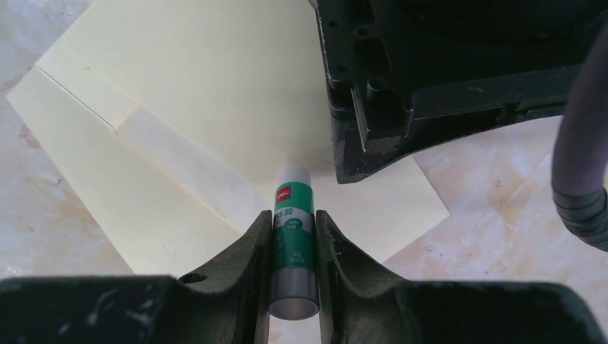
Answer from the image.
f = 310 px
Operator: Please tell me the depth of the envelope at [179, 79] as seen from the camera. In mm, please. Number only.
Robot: 146
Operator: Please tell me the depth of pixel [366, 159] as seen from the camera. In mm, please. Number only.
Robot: 151
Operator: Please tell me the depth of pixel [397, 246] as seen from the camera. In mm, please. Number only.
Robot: 221
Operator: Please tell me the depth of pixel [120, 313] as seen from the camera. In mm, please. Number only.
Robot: 31
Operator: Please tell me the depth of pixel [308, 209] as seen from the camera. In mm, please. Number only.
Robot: 143
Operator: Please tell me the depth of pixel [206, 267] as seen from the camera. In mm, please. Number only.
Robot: 82
